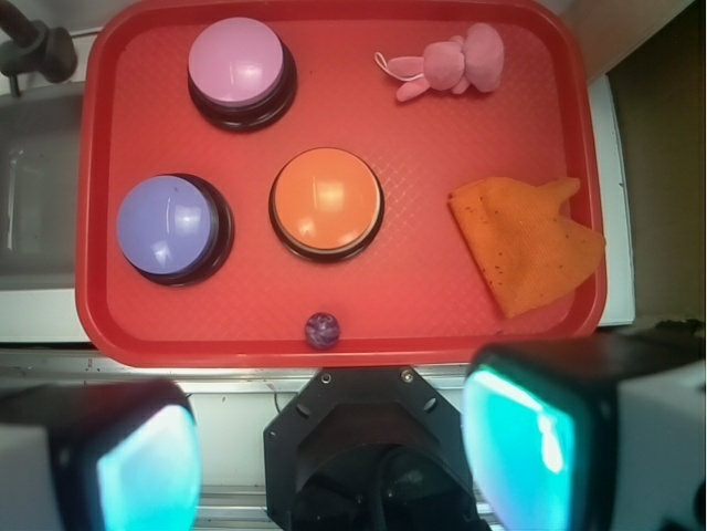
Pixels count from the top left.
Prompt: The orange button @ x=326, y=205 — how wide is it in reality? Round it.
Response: Around 8 centimetres

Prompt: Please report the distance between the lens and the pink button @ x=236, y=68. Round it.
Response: Around 26 centimetres

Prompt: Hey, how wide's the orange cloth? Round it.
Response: Around 8 centimetres

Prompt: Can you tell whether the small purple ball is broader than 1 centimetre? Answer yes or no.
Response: Yes

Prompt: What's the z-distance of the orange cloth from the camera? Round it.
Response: Around 26 centimetres

